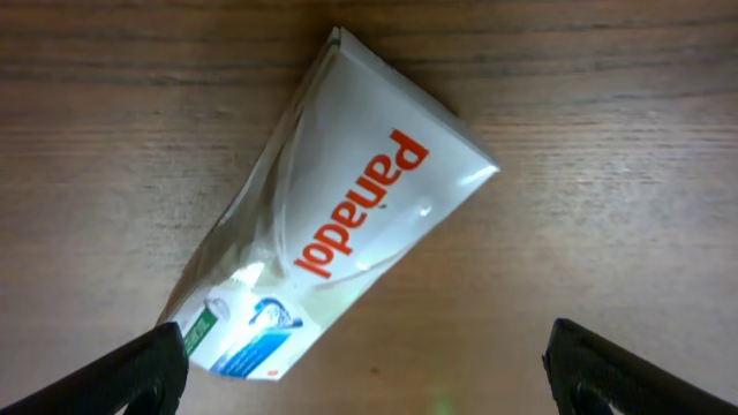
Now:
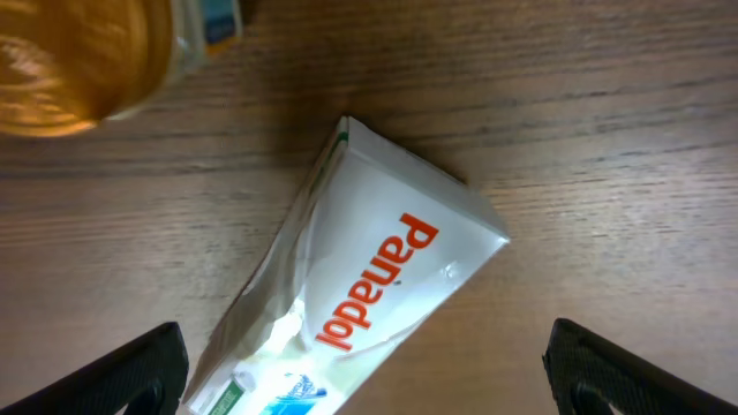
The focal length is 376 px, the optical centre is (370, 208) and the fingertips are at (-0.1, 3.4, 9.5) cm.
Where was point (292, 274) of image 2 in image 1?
[272, 193]
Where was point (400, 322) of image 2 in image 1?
[383, 250]
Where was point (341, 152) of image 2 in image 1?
[332, 56]
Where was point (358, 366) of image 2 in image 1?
[336, 295]
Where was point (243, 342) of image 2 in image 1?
[218, 267]
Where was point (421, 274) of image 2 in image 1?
[407, 199]
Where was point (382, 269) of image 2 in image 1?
[367, 190]
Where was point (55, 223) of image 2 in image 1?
[15, 133]
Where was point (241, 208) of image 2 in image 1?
[220, 128]
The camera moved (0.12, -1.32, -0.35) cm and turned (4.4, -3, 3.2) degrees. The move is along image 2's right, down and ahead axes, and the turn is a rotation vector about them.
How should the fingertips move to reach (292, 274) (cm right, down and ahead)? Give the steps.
Match in image 1: (272, 193)
Lens distortion: small
Without the rotation = (272, 193) rotated by (-4.4, 3, -3.2) degrees = (293, 227)
Parallax in y = 227 - 274 = -47 px
Pixels from centre = 227 - 208 = 19 px
Depth = (focal length * move down - pixels from centre * move ahead) / parallax = (376 * (-1.32) - 19 * (-0.35)) / (-47) = (-496.32 - (-6.65)) / (-47) = -489.67 / (-47) = 10.4 cm
Right of the camera = (x - centre x) * depth / focal length = (292 - 370) * 10.4 / 376 = -2.2 cm
Down from the camera = (y - centre y) * depth / focal length = (274 - 208) * 10.4 / 376 = 1.8 cm
From the fingertips = (right, down, depth) - fingertips = (-2.2, 1.8, 10.4) - (-0.1, 3.4, 9.5) = (-2.1, -1.6, 0.9) cm
Between the fingers? maybe
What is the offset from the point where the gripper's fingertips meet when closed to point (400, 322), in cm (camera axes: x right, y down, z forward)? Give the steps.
Match in image 1: (383, 250)
Lens distortion: small
Without the rotation = (383, 250) rotated by (-4.4, 3, -3.2) degrees = (406, 278)
Parallax in y = 278 - 322 = -44 px
Pixels from centre = 278 - 208 = 70 px
Depth = (focal length * move down - pixels from centre * move ahead) / parallax = (376 * (-1.32) - 70 * (-0.35)) / (-44) = (-496.32 - (-24.5)) / (-44) = -471.82 / (-44) = 10.7 cm
Right of the camera = (x - centre x) * depth / focal length = (400 - 370) * 10.7 / 376 = 0.9 cm
Down from the camera = (y - centre y) * depth / focal length = (322 - 208) * 10.7 / 376 = 3.2 cm
From the fingertips = (right, down, depth) - fingertips = (0.9, 3.2, 10.7) - (-0.1, 3.4, 9.5) = (1.0, -0.2, 1.2) cm
Between the fingers? maybe
